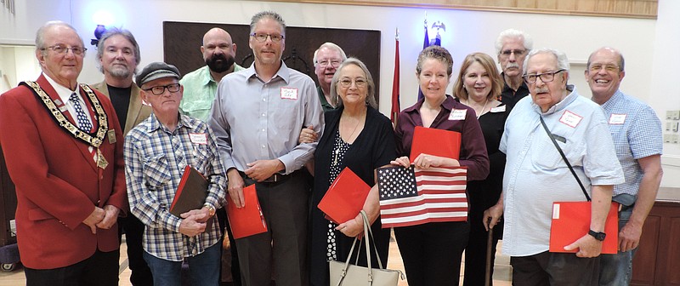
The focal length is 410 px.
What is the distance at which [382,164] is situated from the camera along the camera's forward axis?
2.13 meters

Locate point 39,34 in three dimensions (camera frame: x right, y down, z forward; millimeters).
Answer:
(-1384, -499, 1885)

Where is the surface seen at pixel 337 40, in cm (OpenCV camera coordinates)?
(-4, -147, 588)

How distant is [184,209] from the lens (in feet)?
6.45

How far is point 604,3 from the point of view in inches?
244

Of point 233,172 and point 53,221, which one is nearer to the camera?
point 53,221

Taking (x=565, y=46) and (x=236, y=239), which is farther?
(x=565, y=46)

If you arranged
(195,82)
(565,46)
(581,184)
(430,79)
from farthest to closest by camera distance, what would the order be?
(565,46) > (195,82) > (430,79) > (581,184)

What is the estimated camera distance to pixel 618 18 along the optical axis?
6.25 meters

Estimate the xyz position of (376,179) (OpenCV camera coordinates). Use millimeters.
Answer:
(189, 185, 2096)

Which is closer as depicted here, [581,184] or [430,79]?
[581,184]

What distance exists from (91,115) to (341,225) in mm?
1343

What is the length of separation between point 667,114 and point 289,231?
230 inches

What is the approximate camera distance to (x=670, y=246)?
3.24 meters

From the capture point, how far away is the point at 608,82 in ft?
7.08

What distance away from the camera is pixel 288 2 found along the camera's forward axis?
19.1ft

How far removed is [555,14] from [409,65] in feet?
7.70

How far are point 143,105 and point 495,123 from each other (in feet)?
7.10

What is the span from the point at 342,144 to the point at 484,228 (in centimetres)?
113

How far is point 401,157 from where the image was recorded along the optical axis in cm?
207

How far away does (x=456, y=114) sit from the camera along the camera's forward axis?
2170mm

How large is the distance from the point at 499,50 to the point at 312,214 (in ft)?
6.55

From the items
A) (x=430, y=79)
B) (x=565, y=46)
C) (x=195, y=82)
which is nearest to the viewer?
(x=430, y=79)
